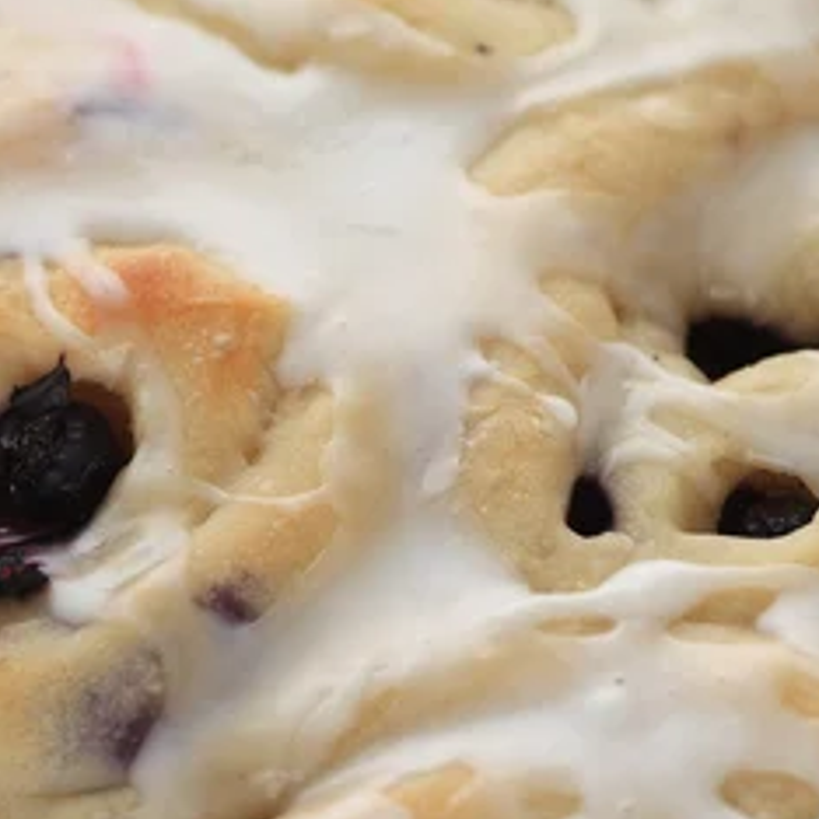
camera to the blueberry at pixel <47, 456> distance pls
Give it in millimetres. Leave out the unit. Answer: 282
